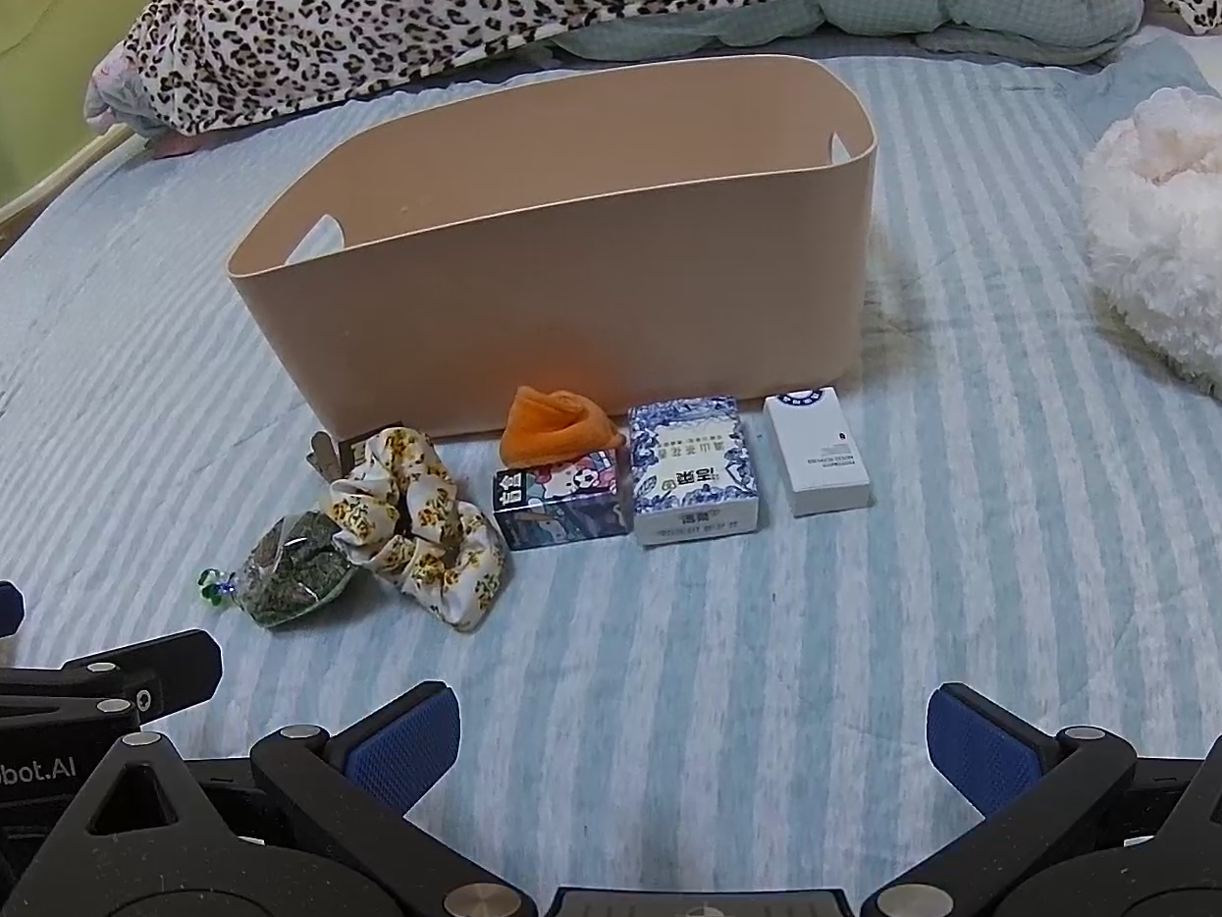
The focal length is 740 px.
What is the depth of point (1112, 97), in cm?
56.3
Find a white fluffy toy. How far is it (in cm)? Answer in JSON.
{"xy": [1216, 264], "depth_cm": 27.1}
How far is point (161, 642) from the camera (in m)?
0.140
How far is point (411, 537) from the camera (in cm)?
26.9
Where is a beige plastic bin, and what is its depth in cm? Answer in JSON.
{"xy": [560, 293], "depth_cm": 28.8}
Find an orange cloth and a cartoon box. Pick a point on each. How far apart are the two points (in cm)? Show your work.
Orange cloth: pixel (551, 419), depth ≈ 27.9 cm
Cartoon box: pixel (564, 499), depth ≈ 27.6 cm
Gap in the image plane ≈ 3.2 cm
Depth gap = 27.9 - 27.6 = 0.3 cm
Distance = sqrt(gap in the image plane^2 + depth gap^2) = sqrt(3.2^2 + 0.3^2) = 3.2 cm
